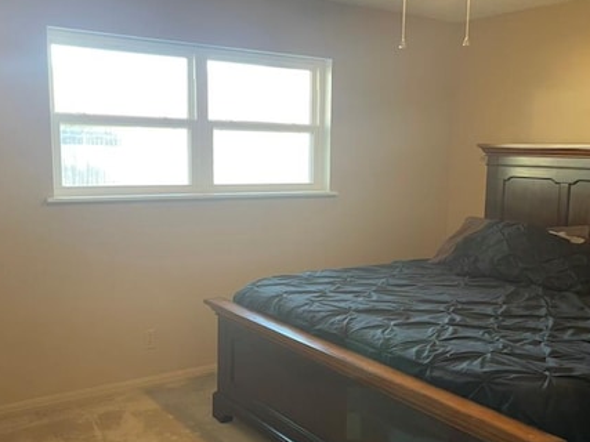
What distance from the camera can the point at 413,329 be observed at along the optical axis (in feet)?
8.26

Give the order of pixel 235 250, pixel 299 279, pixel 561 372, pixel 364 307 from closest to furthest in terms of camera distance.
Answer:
pixel 561 372
pixel 364 307
pixel 299 279
pixel 235 250

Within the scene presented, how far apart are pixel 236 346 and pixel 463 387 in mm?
1375

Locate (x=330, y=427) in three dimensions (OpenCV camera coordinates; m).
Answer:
(0.14, 0.81, 2.59)

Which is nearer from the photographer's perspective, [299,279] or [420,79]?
[299,279]

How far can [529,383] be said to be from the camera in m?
1.96

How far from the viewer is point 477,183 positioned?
4.76m

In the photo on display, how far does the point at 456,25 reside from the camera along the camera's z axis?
191 inches

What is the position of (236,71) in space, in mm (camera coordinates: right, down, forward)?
(-347, -900, 4095)

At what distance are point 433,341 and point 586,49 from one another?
2608 millimetres

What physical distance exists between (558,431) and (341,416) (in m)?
0.90

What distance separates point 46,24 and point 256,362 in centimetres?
194

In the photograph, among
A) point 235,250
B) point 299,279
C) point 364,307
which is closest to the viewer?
point 364,307

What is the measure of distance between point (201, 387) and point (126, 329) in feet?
1.73

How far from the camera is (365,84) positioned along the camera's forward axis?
4490 millimetres

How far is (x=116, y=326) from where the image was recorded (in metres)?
3.71

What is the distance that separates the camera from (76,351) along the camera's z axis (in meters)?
3.59

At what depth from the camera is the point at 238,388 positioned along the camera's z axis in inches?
125

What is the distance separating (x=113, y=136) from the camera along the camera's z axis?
3721 millimetres

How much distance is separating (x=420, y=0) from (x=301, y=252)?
5.69ft

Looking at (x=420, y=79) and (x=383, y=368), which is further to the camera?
(x=420, y=79)

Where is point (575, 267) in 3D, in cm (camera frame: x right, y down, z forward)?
(140, 23, 326)

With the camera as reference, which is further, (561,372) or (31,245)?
(31,245)
